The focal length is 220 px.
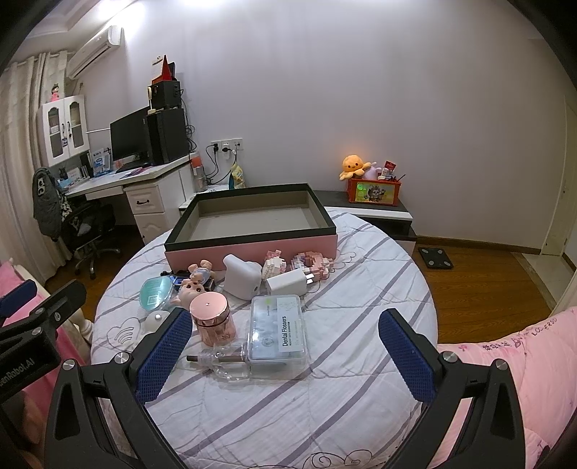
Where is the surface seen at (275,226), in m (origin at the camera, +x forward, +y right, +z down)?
(0.464, -0.018, -0.045)

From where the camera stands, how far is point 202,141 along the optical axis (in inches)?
56.89

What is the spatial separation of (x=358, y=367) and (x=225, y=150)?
5.109ft

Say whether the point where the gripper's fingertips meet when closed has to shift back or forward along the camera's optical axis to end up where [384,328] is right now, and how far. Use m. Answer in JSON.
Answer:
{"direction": "back", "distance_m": 0.031}

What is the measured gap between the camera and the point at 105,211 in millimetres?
1510

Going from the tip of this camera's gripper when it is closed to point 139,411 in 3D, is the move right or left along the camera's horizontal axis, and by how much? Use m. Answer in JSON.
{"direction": "left", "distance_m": 0.041}

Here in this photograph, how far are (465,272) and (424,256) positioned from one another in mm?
385

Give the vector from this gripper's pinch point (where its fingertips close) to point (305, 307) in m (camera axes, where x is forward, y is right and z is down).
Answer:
(0.154, 0.027, 0.042)

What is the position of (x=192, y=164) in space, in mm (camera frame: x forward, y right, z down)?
(1412, -649, -592)

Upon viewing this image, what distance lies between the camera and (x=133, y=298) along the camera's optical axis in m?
0.297

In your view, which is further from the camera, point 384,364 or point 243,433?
point 384,364

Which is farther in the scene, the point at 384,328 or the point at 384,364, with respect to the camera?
the point at 384,364

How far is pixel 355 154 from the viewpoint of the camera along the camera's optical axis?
1353 millimetres

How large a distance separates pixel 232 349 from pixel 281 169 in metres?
1.431

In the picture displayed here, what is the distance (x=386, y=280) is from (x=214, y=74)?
1.634 m

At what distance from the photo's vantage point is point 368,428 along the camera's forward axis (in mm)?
143

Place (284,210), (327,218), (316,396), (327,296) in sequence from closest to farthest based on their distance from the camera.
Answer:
(316,396)
(327,296)
(327,218)
(284,210)

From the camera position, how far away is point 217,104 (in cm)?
128.0

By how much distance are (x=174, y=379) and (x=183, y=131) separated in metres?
1.594

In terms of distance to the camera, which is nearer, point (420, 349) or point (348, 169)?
point (420, 349)

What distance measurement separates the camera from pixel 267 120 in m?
1.317

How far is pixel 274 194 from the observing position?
53.3cm

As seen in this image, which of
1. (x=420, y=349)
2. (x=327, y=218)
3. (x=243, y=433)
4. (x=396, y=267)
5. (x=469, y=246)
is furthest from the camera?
(x=469, y=246)

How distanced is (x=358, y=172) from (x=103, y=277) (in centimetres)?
207.9

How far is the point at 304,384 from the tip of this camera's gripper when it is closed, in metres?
0.122

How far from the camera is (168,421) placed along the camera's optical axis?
5.85 inches

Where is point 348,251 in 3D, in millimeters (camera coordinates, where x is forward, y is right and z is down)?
(379, 114, 7)
